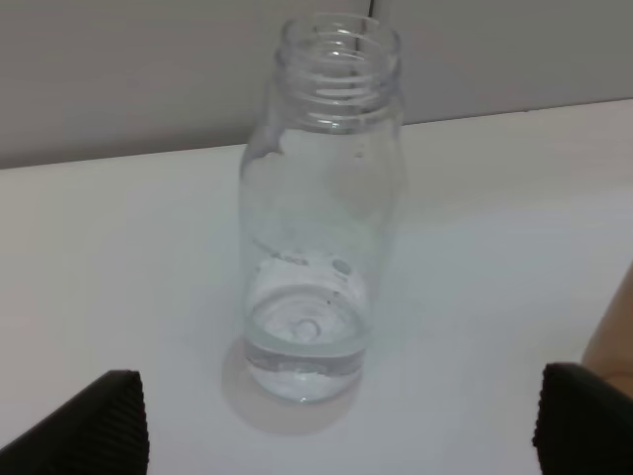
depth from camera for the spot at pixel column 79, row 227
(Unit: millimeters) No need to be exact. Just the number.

374

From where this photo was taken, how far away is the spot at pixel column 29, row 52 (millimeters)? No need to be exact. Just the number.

388

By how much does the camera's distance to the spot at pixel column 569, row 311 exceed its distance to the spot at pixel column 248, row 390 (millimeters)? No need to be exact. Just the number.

73

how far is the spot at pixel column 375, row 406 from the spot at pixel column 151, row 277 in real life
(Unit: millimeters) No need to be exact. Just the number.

147

